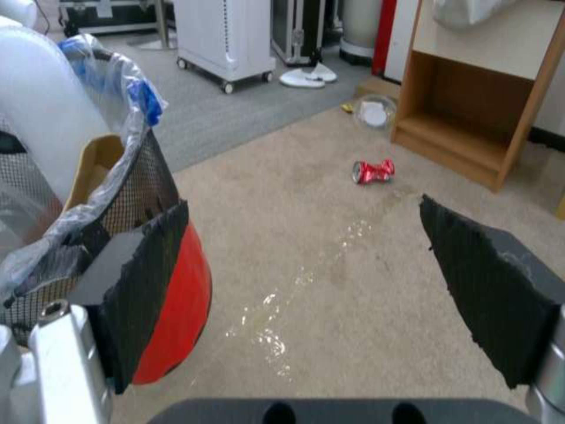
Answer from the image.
Which is the more faraway one, the spot at (445, 115) or the spot at (289, 104)? Reply in plain English.
The spot at (289, 104).
Which is the more faraway one, the spot at (165, 54) or the spot at (213, 72)? Reply in plain English.
The spot at (165, 54).
Which is the more faraway one, the spot at (501, 154) or the spot at (336, 377)? Reply in plain English.
The spot at (501, 154).
Can you tell how far the spot at (475, 143) is from the camera? [feet] Reply in plain English.
Looks like 3.4 feet.
What's the as-the-crow-flies distance from the spot at (165, 54) to the spot at (475, 143)? [feet] Reply in plain English.
It's about 6.3 feet.
